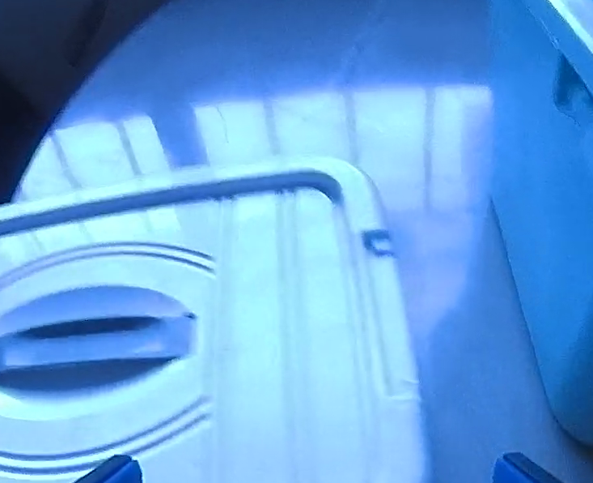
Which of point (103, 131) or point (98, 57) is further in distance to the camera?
point (98, 57)

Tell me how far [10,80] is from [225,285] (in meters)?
0.695

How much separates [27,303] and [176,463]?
13.7 centimetres

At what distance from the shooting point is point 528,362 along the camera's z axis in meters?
0.261

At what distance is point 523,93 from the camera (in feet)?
0.726

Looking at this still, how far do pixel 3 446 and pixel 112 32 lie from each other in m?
0.657

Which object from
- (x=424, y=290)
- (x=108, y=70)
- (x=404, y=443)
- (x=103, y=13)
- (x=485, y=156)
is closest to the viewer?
(x=404, y=443)

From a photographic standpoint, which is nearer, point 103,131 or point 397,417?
point 397,417

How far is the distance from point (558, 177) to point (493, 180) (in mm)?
132

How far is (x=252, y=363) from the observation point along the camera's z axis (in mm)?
265

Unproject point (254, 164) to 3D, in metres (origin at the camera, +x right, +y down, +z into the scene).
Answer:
(-0.024, -0.044, 0.345)

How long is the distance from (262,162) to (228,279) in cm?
8.0

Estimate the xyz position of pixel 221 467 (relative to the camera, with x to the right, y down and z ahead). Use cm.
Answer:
(-3.1, 9.0, 23.1)

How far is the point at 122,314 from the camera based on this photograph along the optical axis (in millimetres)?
294

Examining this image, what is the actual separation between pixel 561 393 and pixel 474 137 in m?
0.201

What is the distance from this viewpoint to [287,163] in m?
0.343

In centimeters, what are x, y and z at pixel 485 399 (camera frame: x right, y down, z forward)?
(8.4, 6.8, 25.2)

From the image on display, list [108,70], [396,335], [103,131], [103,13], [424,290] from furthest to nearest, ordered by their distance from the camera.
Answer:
1. [103,13]
2. [108,70]
3. [103,131]
4. [424,290]
5. [396,335]

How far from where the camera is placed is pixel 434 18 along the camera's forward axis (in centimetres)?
49.1

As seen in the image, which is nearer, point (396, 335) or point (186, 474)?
point (186, 474)

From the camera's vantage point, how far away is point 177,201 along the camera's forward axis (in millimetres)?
345

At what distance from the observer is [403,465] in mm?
219

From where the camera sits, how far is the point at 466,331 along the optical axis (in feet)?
0.911
